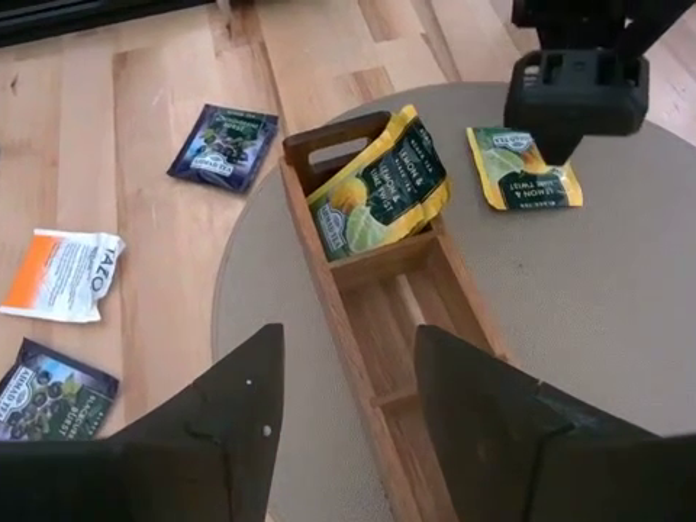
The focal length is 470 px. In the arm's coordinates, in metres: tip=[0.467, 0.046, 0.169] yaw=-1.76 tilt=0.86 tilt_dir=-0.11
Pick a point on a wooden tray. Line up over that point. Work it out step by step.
Wooden tray: pixel (395, 313)
Spot straight below the gripper: (357, 446)
Error right in the image ≈ 0.026 m
Error up in the image ≈ 0.075 m
Image right, in the arm's axes = (cos(yaw), sin(yaw)) = (cos(-1.76), sin(-1.76)) = (-0.188, -0.982)
Image up, in the arm's axes = (-sin(yaw), cos(yaw)) = (0.982, -0.188)
Move = error right * image right + error up * image up = 0.026 * (-0.188, -0.982) + 0.075 * (0.982, -0.188) = (0.069, -0.040) m
Goal = tip + move = (0.467, 0.046) + (0.069, -0.040) = (0.536, 0.006) m
Distance to move = sqrt(0.069^2 + (-0.040)^2) = 0.080 m
Lined up before moving (within 0.02 m)? 0.080 >= 0.02, so no
